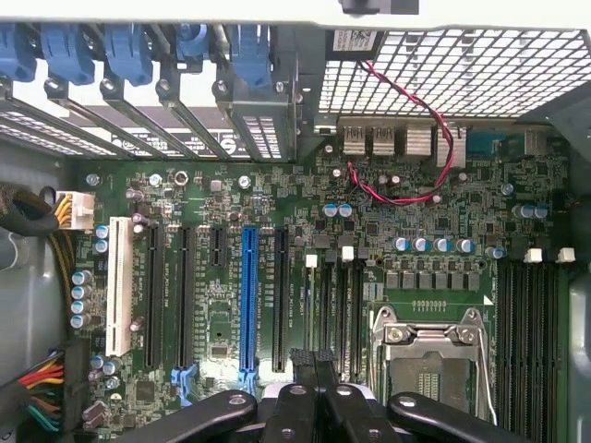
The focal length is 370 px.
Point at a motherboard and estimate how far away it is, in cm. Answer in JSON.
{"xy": [259, 262], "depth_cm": 23.9}
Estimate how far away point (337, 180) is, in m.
0.239
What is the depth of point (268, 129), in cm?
16.3
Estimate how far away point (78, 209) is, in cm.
22.0
